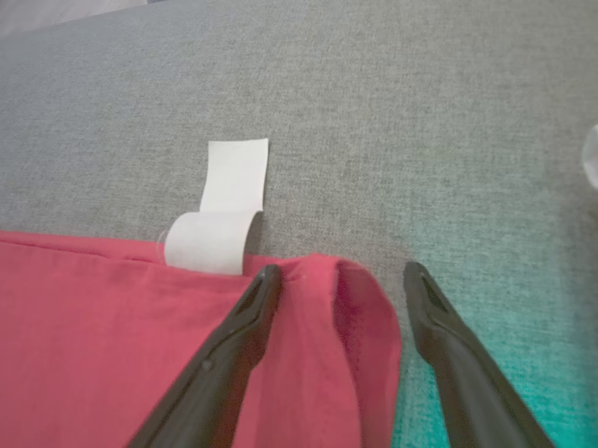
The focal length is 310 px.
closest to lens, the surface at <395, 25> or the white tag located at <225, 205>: white tag located at <225, 205>
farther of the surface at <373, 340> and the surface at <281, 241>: surface at <281, 241>
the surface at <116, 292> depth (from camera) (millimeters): 121
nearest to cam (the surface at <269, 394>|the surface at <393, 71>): surface at <269, 394>
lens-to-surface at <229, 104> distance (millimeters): 153
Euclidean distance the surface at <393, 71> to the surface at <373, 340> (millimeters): 116
